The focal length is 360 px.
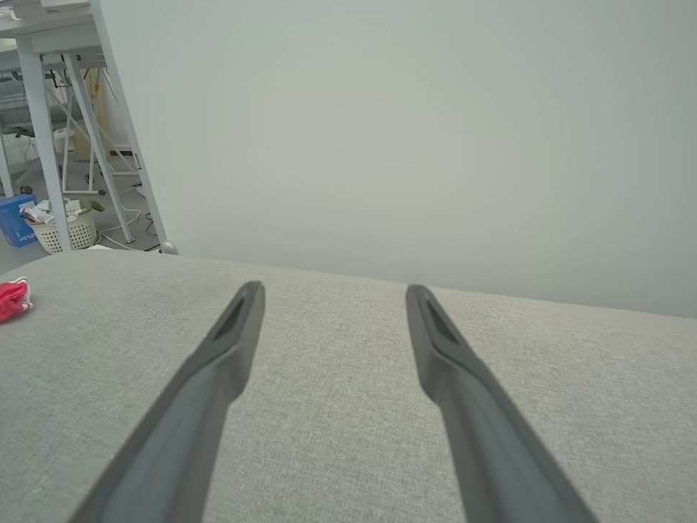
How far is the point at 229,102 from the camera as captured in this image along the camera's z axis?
62.2 cm

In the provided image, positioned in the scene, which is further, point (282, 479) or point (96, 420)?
point (96, 420)

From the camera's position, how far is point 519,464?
2.35 inches

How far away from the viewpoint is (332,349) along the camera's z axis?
1.078 feet

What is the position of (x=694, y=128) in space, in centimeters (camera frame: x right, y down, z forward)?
(42.1, -16.2, 44.5)

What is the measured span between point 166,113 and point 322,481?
71.5 cm

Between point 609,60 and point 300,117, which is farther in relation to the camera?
point 300,117

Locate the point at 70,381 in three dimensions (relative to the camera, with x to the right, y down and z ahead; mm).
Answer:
(-246, 107, 293)

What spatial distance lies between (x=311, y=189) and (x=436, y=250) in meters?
0.249

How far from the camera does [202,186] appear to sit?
0.734m

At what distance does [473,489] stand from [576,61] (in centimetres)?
54.5

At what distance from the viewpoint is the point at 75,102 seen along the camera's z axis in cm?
206.9

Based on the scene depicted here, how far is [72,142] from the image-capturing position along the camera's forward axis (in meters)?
2.307

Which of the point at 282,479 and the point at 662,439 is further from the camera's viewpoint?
the point at 662,439

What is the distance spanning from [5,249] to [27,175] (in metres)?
1.067

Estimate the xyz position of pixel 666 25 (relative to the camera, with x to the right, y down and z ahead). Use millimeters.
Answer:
(359, -267, 405)

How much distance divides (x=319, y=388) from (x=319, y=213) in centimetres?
43.1

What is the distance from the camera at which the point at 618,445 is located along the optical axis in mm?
249

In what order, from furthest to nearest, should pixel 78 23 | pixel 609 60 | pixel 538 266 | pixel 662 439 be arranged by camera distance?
pixel 78 23
pixel 538 266
pixel 609 60
pixel 662 439

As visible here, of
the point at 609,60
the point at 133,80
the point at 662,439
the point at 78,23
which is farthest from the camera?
the point at 78,23

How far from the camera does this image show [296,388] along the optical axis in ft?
0.941

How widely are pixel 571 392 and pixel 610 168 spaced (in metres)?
0.353

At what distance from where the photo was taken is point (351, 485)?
221 millimetres
